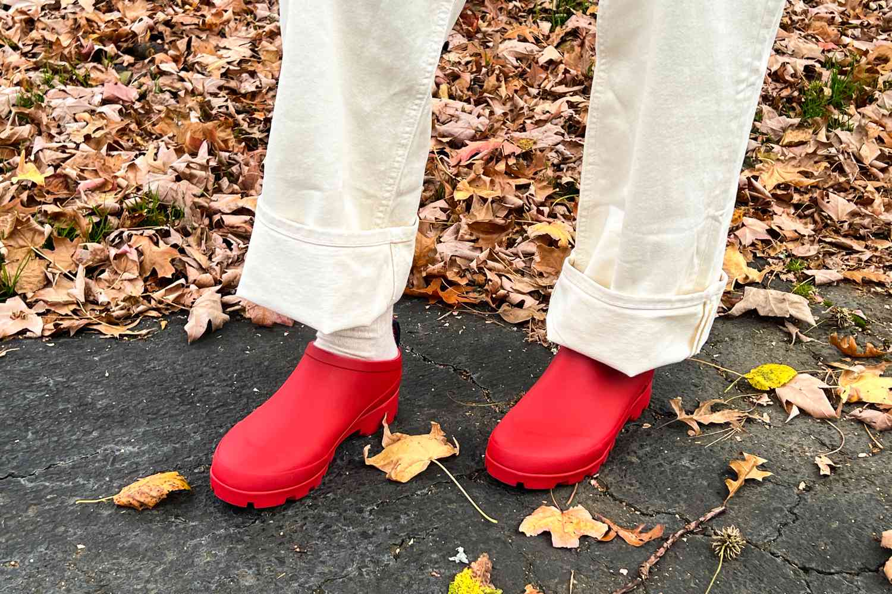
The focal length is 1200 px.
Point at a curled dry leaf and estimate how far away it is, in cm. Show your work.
Pixel: (410, 452)
Edges: (366, 462), (458, 442)
Apparent size = sqrt((458 - 366)**2 + (462 - 442)**2) = 94 px
Physical size ~ 11.0 cm
Distance = focal length * physical size / apparent size = 1200 * 11.0 / 94 = 140.4 cm
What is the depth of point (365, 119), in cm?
120.6
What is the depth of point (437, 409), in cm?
150.6
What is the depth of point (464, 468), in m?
1.392
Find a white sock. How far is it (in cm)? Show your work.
Pixel: (363, 340)
Edges: (317, 346), (392, 335)
Apparent size = sqrt((392 - 317)**2 + (346 - 335)**2) = 76 px
Physical size ~ 8.7 cm
Distance = focal length * physical size / apparent size = 1200 * 8.7 / 76 = 137.4 cm
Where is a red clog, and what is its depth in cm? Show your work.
Pixel: (303, 428)
Edges: (217, 496), (401, 355)
Apparent size = sqrt((401 - 217)**2 + (496 - 355)**2) = 232 px
Physical size ~ 26.0 cm
Distance = focal length * physical size / apparent size = 1200 * 26.0 / 232 = 134.5 cm
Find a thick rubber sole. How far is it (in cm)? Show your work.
Pixel: (308, 483)
Edges: (235, 505), (398, 410)
Apparent size = sqrt((398 - 235)**2 + (505 - 410)**2) = 189 px
Physical size ~ 20.7 cm
Distance = focal length * physical size / apparent size = 1200 * 20.7 / 189 = 131.4 cm
